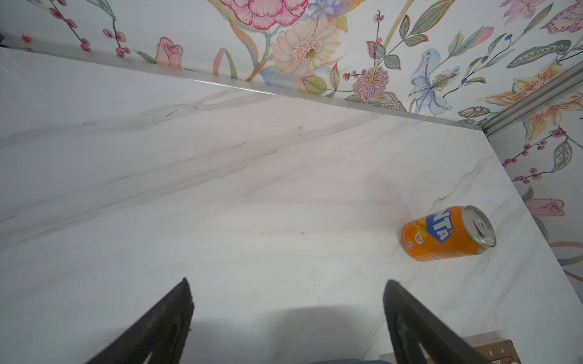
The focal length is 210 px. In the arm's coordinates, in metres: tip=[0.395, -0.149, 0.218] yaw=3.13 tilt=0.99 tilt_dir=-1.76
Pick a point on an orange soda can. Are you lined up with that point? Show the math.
Orange soda can: pixel (452, 233)
Going straight down, the gripper lands at: (243, 297)
Error right in the picture ≈ 0.269 m
Error up in the picture ≈ 0.070 m
Picture right, in the arm's axes = (cos(yaw), sin(yaw)) = (cos(3.13), sin(3.13)) = (-1.000, 0.012)
Picture up, in the arm's axes = (-sin(yaw), cos(yaw)) = (-0.012, -1.000)
Move = error right × picture right + error up × picture up = 0.269 × (-1.000, 0.012) + 0.070 × (-0.012, -1.000) = (-0.270, -0.067) m
Goal = tip + move = (0.395, -0.149) + (-0.270, -0.067) = (0.125, -0.216) m
Distance to move = √((-0.270)² + (-0.067)²) = 0.278 m
Lined up (within 0.02 m)? 0.278 ≥ 0.02, so no
